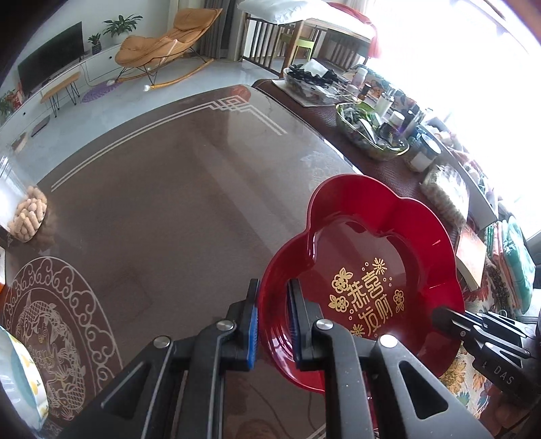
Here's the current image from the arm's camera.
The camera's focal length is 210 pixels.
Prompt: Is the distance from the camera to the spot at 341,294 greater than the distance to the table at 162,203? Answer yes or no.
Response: No.

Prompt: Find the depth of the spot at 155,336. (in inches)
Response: 7.4 inches or so.

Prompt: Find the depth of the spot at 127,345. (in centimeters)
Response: I'd estimate 17.2 centimeters.

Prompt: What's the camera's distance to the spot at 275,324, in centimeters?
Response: The camera is 10.9 centimeters from the spot at 275,324.

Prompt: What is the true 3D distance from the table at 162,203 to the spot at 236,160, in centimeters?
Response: approx 13.5 centimeters

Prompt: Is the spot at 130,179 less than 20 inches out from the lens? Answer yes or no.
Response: Yes.

